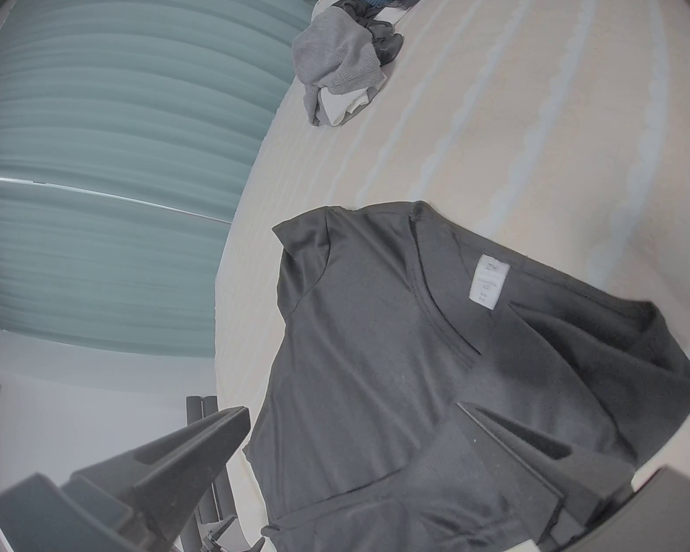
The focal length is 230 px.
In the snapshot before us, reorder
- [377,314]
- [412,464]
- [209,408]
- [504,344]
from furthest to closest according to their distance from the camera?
[209,408]
[377,314]
[412,464]
[504,344]

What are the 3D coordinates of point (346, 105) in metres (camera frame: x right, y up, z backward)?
(0.002, 0.262, -0.303)

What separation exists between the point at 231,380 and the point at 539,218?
842 mm

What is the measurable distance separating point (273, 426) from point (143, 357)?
260.1 centimetres

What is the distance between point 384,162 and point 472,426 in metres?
0.26

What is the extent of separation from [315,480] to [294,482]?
68mm

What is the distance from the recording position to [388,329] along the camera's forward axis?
19.1 centimetres

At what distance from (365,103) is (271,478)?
0.65m

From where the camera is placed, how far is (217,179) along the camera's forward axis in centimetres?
129.1

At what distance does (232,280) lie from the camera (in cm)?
87.7

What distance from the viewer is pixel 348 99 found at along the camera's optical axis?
0.29 m

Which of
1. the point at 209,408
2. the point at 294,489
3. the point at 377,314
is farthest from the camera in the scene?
the point at 209,408

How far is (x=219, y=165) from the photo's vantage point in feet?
4.11

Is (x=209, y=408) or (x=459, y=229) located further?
(x=209, y=408)

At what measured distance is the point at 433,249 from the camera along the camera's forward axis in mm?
173

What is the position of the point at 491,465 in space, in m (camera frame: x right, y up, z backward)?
(0.054, -0.068, -0.057)

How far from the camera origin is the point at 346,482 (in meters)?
0.18

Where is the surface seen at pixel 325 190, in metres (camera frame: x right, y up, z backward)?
(-0.030, 0.131, -0.340)

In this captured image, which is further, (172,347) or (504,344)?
(172,347)

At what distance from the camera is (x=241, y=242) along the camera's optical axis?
863 millimetres

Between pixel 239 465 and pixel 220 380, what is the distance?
0.39 m

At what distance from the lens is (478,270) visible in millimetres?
141

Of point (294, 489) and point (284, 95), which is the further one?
point (284, 95)
